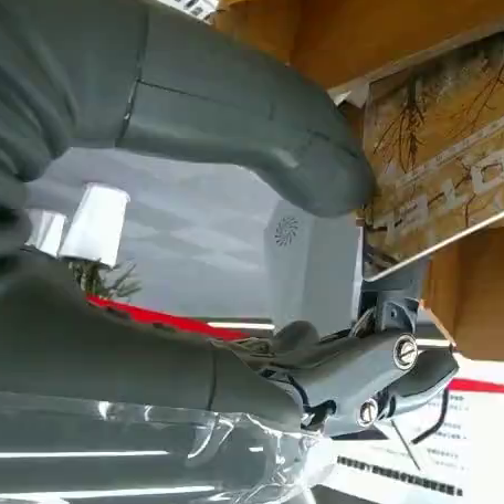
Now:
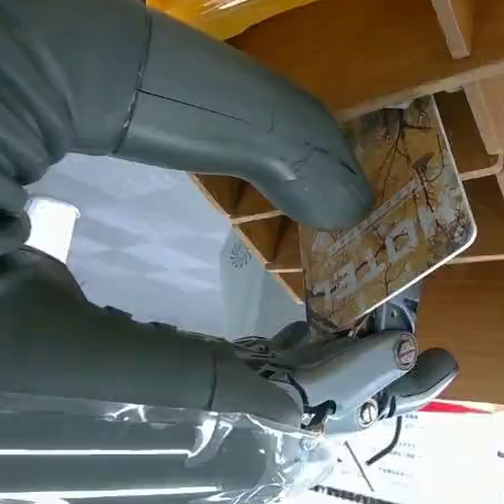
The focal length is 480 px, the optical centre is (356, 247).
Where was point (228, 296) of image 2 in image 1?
[276, 276]
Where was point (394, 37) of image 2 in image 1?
out of view
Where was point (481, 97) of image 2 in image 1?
out of view
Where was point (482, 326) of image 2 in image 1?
out of view
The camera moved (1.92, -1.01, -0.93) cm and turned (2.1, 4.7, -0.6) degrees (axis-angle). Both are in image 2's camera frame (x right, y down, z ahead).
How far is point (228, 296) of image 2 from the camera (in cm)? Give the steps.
In image 1: (276, 276)
Lens distortion: small
With the camera's turn undone = (276, 276) rotated by (-2.1, -4.7, 0.6) degrees = (234, 293)
Disparity in x = 234 - 228 = 6 px, too small to triangulate
Estimated depth ≈ 128.9 cm
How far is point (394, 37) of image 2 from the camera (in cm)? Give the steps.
In image 1: out of view, so can't triangulate
Estimated depth ≈ 11.4 cm
